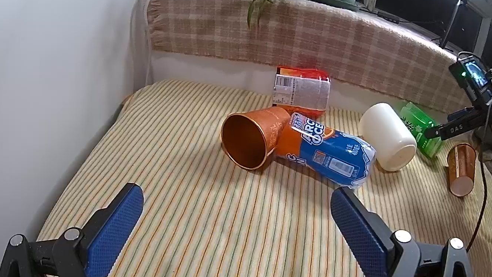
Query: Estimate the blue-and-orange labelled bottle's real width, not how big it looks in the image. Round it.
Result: 6 cm
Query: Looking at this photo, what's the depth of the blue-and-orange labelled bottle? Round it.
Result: 25 cm
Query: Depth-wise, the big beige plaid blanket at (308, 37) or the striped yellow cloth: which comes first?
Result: the striped yellow cloth
